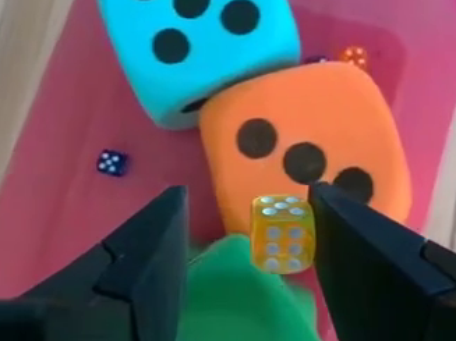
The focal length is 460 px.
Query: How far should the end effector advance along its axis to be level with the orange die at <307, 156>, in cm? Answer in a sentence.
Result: The approach depth from the fingertips to the orange die at <307, 156> is about 7.5 cm.
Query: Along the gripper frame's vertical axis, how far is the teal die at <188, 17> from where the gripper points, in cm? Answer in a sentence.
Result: The up/down move of the end effector in its own frame that lines it up with the teal die at <188, 17> is 3.3 cm up.
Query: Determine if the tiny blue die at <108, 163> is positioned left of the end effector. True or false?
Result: True.
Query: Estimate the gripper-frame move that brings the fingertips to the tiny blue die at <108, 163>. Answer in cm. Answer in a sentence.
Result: Using the gripper's own axes, the move from the fingertips to the tiny blue die at <108, 163> is 7.3 cm to the left, 5.5 cm down and 15.0 cm forward.
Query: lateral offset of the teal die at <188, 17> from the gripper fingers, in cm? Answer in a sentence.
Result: The left/right displacement of the teal die at <188, 17> relative to the tool tip is 2.1 cm to the left.
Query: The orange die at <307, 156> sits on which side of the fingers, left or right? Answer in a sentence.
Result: In this image, the orange die at <307, 156> sits on the gripper's right.
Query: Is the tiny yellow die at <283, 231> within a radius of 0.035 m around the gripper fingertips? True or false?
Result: True.
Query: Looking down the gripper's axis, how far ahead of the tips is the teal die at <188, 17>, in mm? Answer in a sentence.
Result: Counting only the direction the gripper points, the teal die at <188, 17> is ahead of the jaw tips by 110 mm.
